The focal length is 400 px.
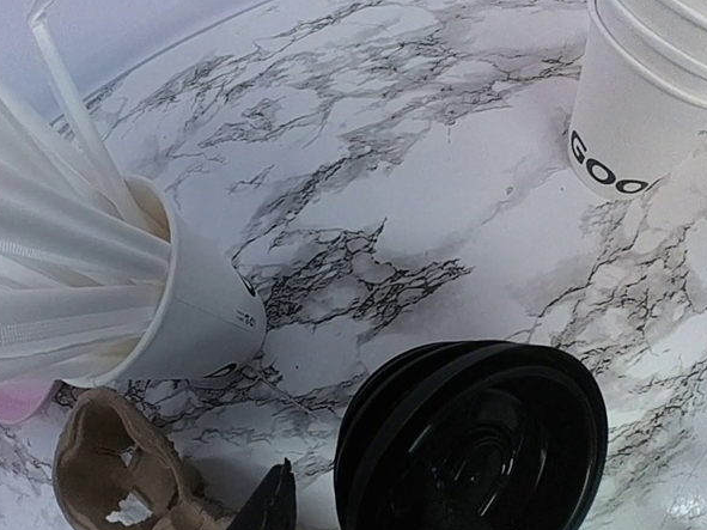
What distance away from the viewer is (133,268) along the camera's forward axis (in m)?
0.112

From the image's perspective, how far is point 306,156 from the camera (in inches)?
10.42

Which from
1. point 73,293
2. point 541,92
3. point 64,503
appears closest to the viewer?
point 73,293

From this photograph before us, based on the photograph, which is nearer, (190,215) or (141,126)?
(190,215)

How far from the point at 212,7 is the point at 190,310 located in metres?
0.367

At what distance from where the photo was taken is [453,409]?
0.094 metres

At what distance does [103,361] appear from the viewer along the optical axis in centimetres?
12.5

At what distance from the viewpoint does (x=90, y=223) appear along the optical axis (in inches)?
3.46

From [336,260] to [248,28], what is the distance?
0.259 meters

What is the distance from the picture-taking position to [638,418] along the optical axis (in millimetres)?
170

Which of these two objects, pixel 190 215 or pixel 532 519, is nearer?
pixel 532 519

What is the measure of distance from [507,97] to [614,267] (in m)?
0.133

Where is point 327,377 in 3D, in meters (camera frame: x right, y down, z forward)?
(-0.015, 0.062, 0.216)

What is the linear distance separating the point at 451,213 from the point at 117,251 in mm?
180

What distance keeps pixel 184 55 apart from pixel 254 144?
0.166 m

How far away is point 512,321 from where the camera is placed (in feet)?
0.668

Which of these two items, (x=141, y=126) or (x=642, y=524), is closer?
(x=642, y=524)

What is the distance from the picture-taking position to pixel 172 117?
31.2 centimetres

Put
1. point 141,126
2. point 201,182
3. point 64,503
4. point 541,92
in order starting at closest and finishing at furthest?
1. point 64,503
2. point 541,92
3. point 201,182
4. point 141,126

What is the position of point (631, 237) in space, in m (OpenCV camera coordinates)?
(0.165, -0.017, 0.201)

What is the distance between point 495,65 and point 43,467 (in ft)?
1.570

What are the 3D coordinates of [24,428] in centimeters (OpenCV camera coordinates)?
(-29.0, 14.2, 25.3)

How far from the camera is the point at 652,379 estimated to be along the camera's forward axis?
17.4 centimetres
